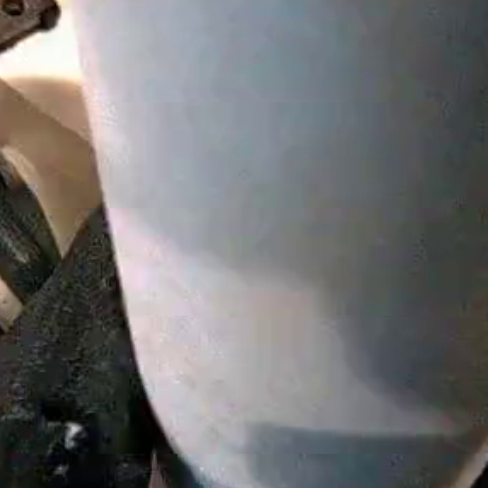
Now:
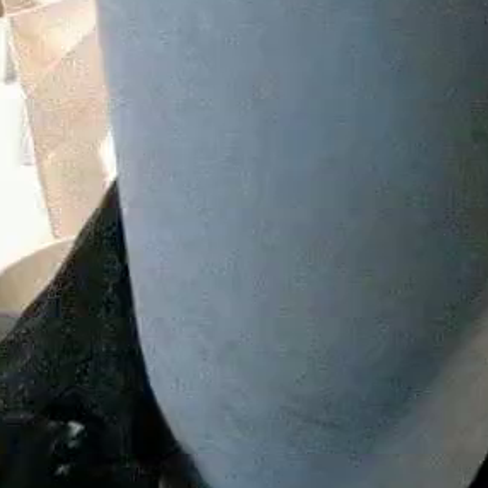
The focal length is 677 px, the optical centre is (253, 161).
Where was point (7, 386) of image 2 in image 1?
on the gripper
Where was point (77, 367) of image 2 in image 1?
on the gripper
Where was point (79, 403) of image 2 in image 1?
on the gripper
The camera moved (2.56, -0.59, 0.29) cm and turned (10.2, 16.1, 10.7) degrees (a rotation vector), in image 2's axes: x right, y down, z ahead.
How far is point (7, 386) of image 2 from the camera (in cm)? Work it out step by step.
Same point in image 1: it moves with the camera, so can't triangulate
Depth ≈ 6.6 cm
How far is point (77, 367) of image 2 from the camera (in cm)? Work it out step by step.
Same point in image 1: it moves with the camera, so can't triangulate
Depth ≈ 6.8 cm
